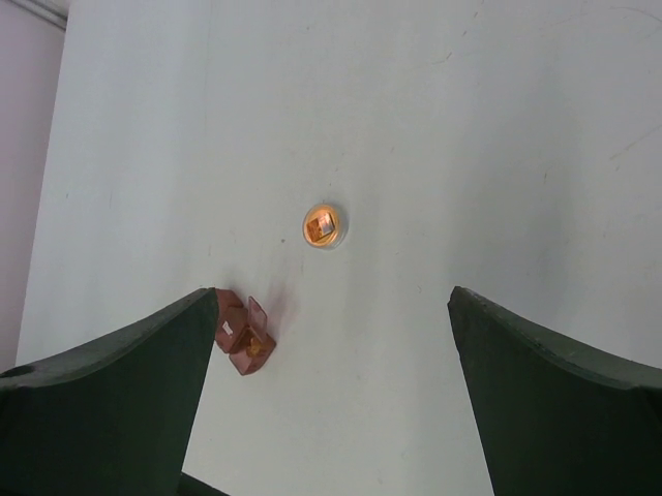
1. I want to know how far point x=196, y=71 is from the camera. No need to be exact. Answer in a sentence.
I'd say 496 millimetres.
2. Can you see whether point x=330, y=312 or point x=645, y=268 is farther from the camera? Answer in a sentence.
The more distant is point x=330, y=312.
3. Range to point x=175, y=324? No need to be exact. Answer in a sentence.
It's about 111 millimetres away.
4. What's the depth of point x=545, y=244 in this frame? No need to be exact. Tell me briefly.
About 262 millimetres.
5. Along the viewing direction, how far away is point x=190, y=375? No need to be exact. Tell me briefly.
122 millimetres, roughly.
